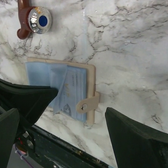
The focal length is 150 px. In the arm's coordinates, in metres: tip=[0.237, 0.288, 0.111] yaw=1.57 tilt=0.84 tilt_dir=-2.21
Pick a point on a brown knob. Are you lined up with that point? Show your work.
Brown knob: at (37, 20)
Where the gripper would land, going straight down: (107, 84)
Error right in the picture ≈ -0.099 m
Error up in the picture ≈ 0.086 m
Picture right, in the arm's axes = (cos(yaw), sin(yaw)) = (cos(1.57), sin(1.57)) = (0.001, 1.000)
Picture up, in the arm's axes = (-sin(yaw), cos(yaw)) = (-1.000, 0.001)
Move = error right · picture right + error up · picture up = -0.099 · (0.001, 1.000) + 0.086 · (-1.000, 0.001) = (-0.086, -0.099) m
Goal = tip + move = (0.237, 0.288) + (-0.086, -0.099) = (0.151, 0.189) m
Distance to move = √((-0.086)² + (-0.099)²) = 0.131 m
Lined up (within 0.02 m)? 0.131 ≥ 0.02, so no
